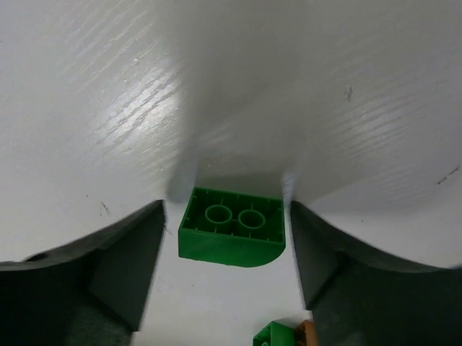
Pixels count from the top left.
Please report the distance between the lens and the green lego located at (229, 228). Roughly 12.9 centimetres.
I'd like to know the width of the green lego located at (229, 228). Roughly 4.6 centimetres.
